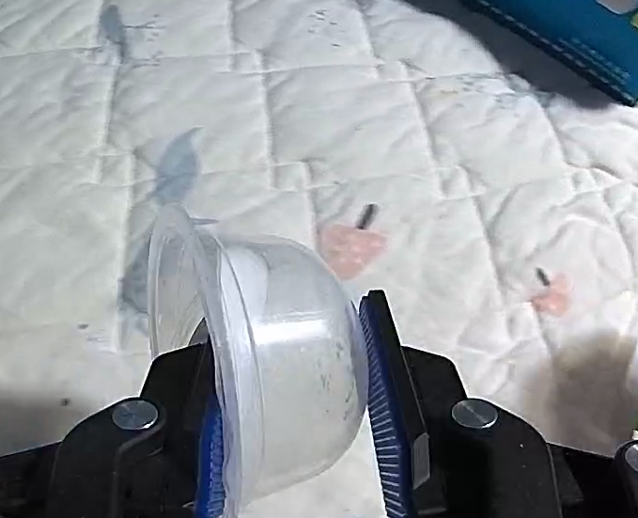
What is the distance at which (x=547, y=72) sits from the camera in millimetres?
323

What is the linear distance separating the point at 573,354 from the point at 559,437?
3.9 cm

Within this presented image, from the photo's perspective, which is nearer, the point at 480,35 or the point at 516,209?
the point at 516,209

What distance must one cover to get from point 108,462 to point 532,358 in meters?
0.19

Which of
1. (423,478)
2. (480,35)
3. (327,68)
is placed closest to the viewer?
(423,478)

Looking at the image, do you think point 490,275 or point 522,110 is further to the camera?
point 522,110

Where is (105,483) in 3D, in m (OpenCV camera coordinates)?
(-0.028, 0.031, 0.070)

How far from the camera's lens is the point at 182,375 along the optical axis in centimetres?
9.5

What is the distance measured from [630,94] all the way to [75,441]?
0.35m

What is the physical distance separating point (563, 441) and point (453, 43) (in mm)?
231

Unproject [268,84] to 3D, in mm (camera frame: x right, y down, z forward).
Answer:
(-26, -88, 284)

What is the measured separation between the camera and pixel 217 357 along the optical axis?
9.4 centimetres

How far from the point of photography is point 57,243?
22.1 cm

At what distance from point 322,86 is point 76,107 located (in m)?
0.13

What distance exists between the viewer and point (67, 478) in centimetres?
6.9

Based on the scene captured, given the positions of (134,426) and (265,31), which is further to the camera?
(265,31)

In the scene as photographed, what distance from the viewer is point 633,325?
24.6 cm

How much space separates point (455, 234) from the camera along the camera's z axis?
10.01 inches

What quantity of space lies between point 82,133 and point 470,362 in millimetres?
198

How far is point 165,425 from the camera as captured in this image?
0.277ft

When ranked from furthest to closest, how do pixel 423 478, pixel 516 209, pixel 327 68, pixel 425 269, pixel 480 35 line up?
pixel 480 35
pixel 327 68
pixel 516 209
pixel 425 269
pixel 423 478

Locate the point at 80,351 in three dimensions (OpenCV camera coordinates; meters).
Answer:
(-0.088, 0.037, 0.201)

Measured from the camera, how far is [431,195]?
0.866 feet
